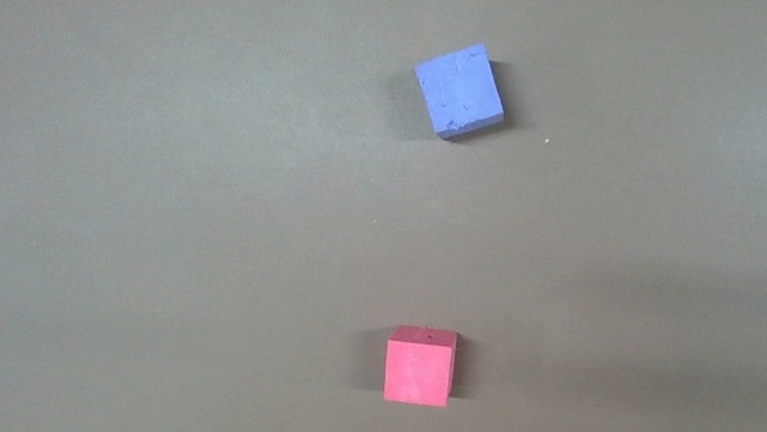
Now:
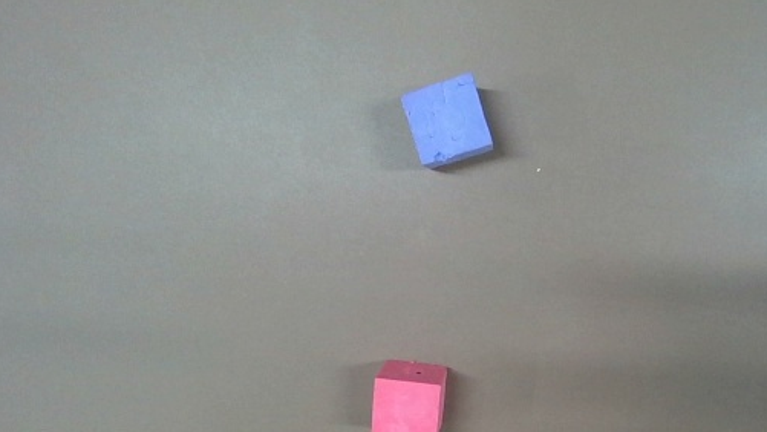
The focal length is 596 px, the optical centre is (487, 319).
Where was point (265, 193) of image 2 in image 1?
[282, 162]
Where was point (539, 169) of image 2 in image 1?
[548, 139]
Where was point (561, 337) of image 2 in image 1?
[567, 304]
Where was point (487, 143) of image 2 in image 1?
[498, 112]
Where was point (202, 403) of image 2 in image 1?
[220, 367]
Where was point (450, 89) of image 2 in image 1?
[463, 59]
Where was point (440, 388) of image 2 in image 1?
[450, 351]
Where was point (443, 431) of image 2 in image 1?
[453, 394]
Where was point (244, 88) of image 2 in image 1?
[262, 59]
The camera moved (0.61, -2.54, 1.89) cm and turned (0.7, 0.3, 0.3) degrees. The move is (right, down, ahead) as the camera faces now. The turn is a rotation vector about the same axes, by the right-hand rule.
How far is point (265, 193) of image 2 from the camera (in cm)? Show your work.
In image 1: (282, 162)
Lens distortion: small
Corrected for the turn = (282, 162) rotated by (-0.7, -0.3, -0.3) degrees = (278, 171)
Disparity in y = 171 - 193 = -22 px
Pixels from centre = 171 - 319 = -148 px
Depth = (focal length * move down - pixels from centre * move ahead) / disparity = (596 * (-2.54) - (-148) * 1.89) / (-22) = (-1513.84 - (-279.72)) / (-22) = -1234.12 / (-22) = 56.1 cm
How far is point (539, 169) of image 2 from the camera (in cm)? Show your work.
In image 1: (548, 139)
Lens distortion: small
Corrected for the turn = (548, 139) rotated by (-0.7, -0.3, -0.3) degrees = (544, 147)
Disparity in y = 147 - 169 = -22 px
Pixels from centre = 147 - 319 = -172 px
Depth = (focal length * move down - pixels from centre * move ahead) / disparity = (596 * (-2.54) - (-172) * 1.89) / (-22) = (-1513.84 - (-325.08)) / (-22) = -1188.76 / (-22) = 54.0 cm
